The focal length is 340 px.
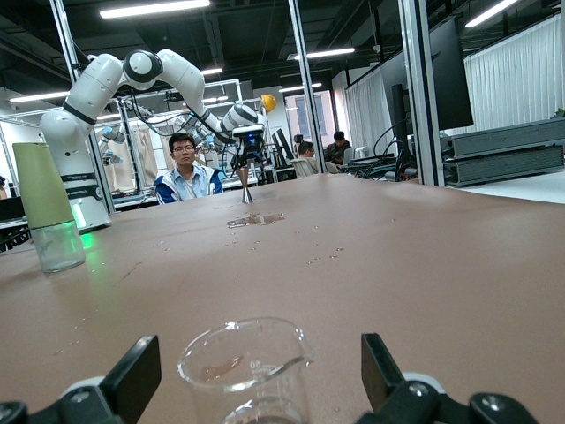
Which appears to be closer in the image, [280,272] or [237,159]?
[280,272]

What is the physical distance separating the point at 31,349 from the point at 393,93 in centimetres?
129.9

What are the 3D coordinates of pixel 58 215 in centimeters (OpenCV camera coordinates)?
(-40.8, 0.3, 61.1)

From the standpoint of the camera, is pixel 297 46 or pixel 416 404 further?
pixel 297 46

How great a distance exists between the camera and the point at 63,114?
1.045 metres

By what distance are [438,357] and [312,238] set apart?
0.341 meters

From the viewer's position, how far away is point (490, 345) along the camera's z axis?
0.201m

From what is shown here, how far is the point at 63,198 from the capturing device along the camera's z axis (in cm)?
62.5

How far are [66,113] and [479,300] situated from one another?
3.978 feet

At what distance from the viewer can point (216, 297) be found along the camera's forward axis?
360mm

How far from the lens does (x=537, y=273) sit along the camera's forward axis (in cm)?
28.2

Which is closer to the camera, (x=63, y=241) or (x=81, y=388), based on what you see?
(x=81, y=388)

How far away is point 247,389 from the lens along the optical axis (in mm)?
191

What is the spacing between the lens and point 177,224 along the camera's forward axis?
948mm

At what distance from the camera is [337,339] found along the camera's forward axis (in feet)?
0.783

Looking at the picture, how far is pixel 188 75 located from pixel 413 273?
1.055 m

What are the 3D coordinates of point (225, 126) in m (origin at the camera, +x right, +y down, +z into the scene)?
(-0.201, -0.294, 1.161)

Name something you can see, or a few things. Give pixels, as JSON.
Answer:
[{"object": "beaker", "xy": [246, 366]}]
